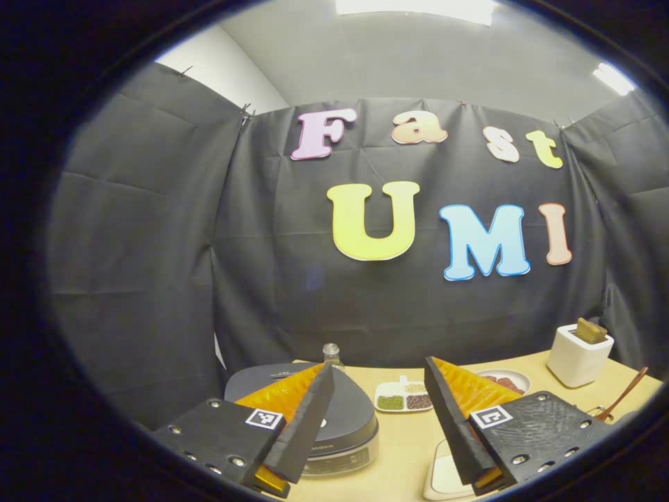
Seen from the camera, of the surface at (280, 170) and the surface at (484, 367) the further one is the surface at (280, 170).
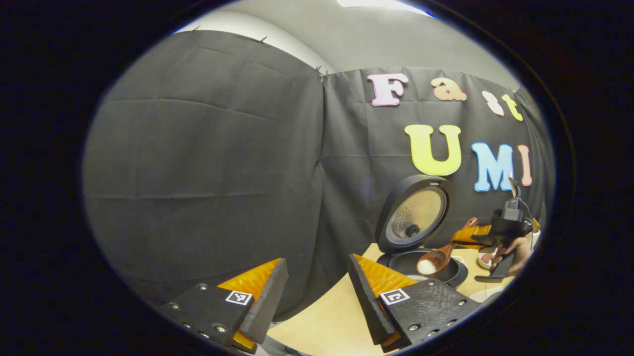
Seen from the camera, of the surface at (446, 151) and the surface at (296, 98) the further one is the surface at (296, 98).
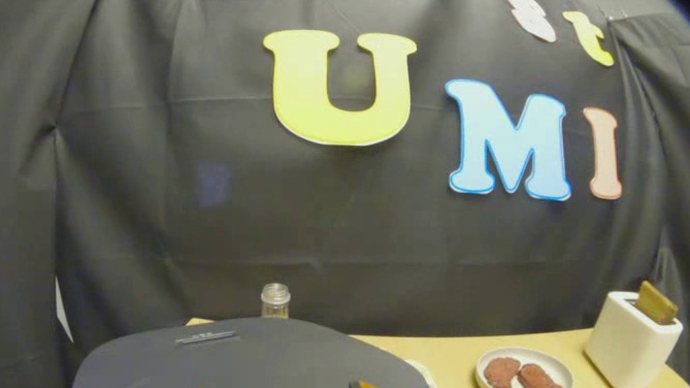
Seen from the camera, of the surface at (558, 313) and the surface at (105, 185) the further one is the surface at (558, 313).
